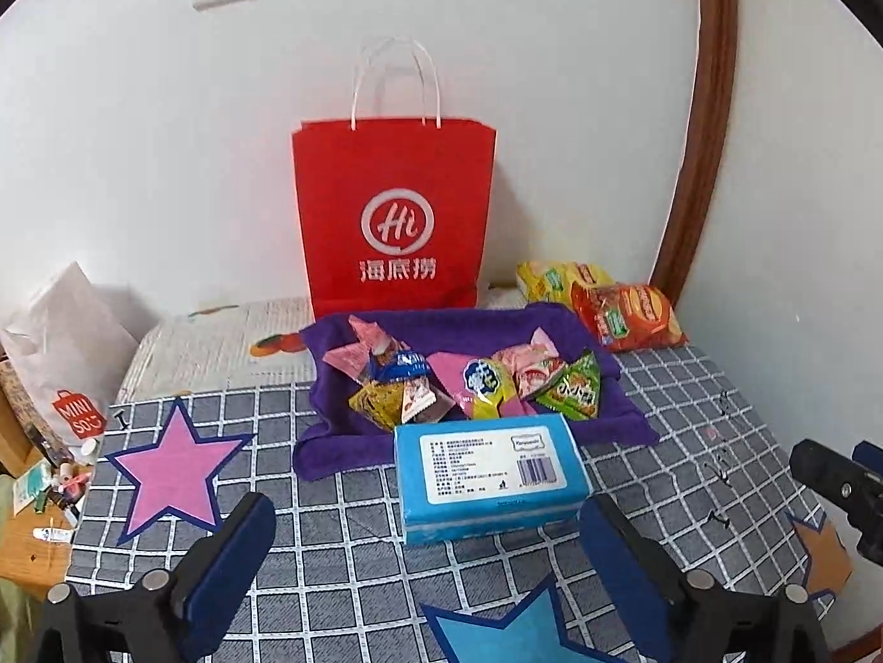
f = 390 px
(1) Which one is more in the foreground, the purple cloth at (343, 441) or the white shopping bag at (91, 354)?
Solution: I'd say the purple cloth.
(2) What does the blue tissue box at (514, 473) measure across? Measure in millimetres.
Solution: It's about 96 mm across.
(3) Along the viewing direction, how far away is the red paper bag at (393, 195)? Measure in millimetres.
Solution: About 403 mm.
